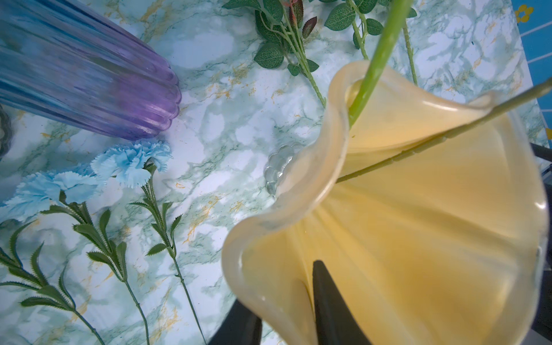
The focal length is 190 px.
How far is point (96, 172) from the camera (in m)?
0.211
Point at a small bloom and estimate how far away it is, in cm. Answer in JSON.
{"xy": [121, 162], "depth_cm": 20.3}
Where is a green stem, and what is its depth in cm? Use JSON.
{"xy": [509, 104], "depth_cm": 8.1}
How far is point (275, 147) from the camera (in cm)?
29.0
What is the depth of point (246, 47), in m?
0.272
